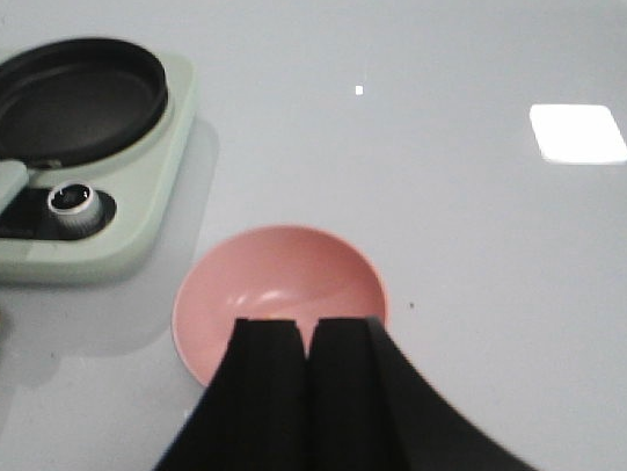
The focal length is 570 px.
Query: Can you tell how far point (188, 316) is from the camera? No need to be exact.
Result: roughly 37 cm
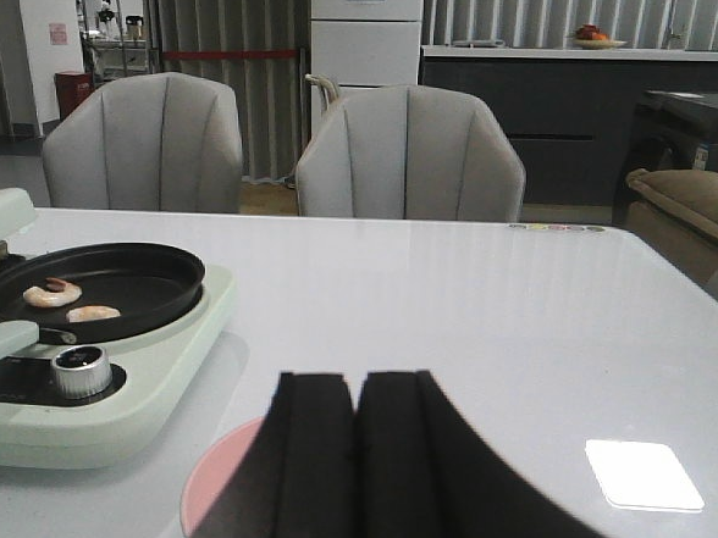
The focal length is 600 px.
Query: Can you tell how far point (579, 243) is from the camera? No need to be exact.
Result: roughly 84 cm
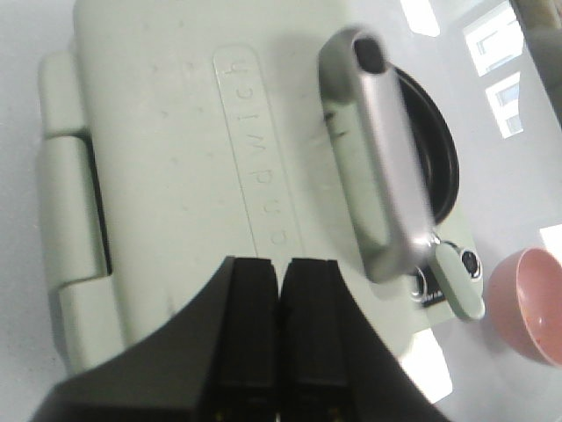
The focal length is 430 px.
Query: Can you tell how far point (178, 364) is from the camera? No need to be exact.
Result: roughly 7 cm
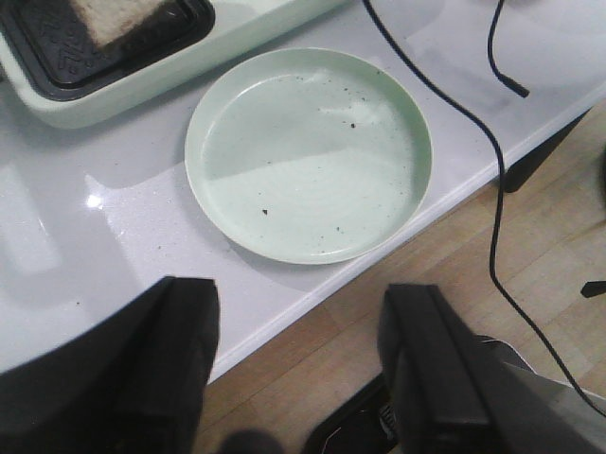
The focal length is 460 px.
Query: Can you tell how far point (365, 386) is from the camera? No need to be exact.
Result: roughly 100 cm
